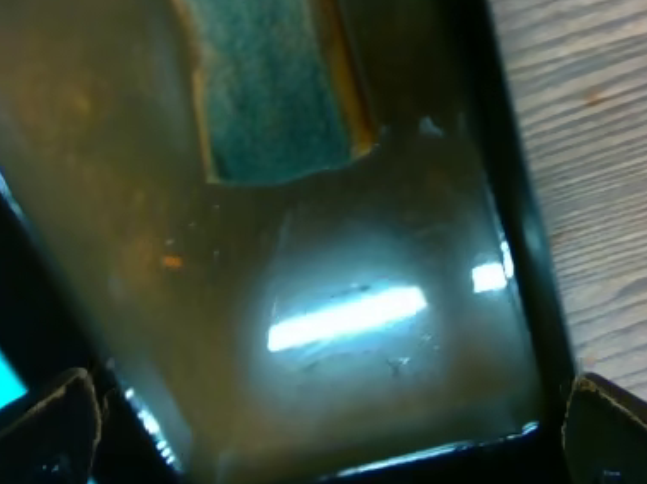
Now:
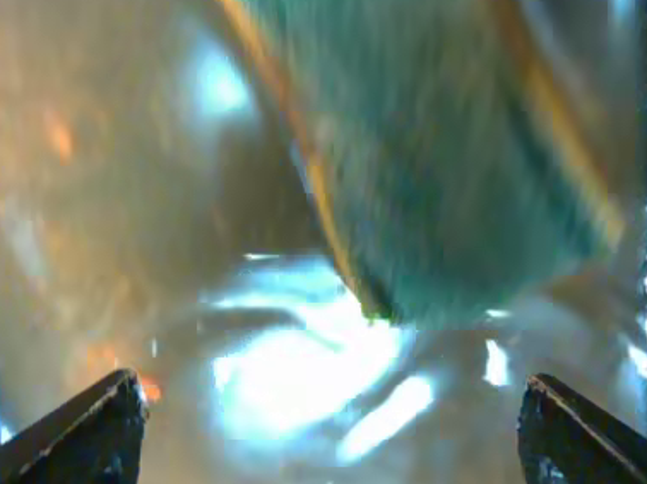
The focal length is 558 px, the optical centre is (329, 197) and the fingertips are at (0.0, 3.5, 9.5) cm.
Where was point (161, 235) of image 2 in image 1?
[156, 156]
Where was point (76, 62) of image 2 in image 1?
[80, 53]
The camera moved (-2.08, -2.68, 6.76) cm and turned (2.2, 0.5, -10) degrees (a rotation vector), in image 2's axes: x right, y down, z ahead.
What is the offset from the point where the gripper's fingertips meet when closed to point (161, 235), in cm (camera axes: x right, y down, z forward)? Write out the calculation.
In image 1: (156, 156)
Lens distortion: small
With the camera's turn undone = (156, 156) rotated by (-2.2, -0.5, 10) degrees = (159, 147)
Parallax in y = 147 - 235 = -88 px
Pixels from centre = 147 - 197 = -50 px
Depth = (focal length * move down - pixels from centre * move ahead) / parallax = (558 * (-2.68) - (-50) * 6.76) / (-88) = (-1495.44 - (-338)) / (-88) = -1157.44 / (-88) = 13.2 cm
Right of the camera = (x - centre x) * depth / focal length = (161 - 329) * 13.2 / 558 = -4.0 cm
Down from the camera = (y - centre y) * depth / focal length = (235 - 197) * 13.2 / 558 = 0.9 cm
From the fingertips = (right, down, depth) - fingertips = (-4.0, 0.9, 13.2) - (0.0, 3.5, 9.5) = (-4.0, -2.6, 3.7) cm
Between the fingers? no
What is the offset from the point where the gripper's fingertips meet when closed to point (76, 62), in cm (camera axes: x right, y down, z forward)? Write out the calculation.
In image 1: (80, 53)
Lens distortion: small
With the camera's turn undone = (80, 53) rotated by (-2.2, -0.5, 10) degrees = (104, 34)
Parallax in x = 104 - 76 = 28 px
Pixels from centre = 104 - 329 = -225 px
Depth = (focal length * move right - pixels from centre * move ahead) / parallax = (558 * (-2.08) - (-225) * 6.76) / 28 = (-1160.64 - (-1521)) / 28 = 360.36 / 28 = 12.9 cm
Right of the camera = (x - centre x) * depth / focal length = (76 - 329) * 12.9 / 558 = -5.8 cm
Down from the camera = (y - centre y) * depth / focal length = (62 - 197) * 12.9 / 558 = -3.1 cm
From the fingertips = (right, down, depth) - fingertips = (-5.8, -3.1, 12.9) - (0.0, 3.5, 9.5) = (-5.8, -6.6, 3.4) cm
Between the fingers? no
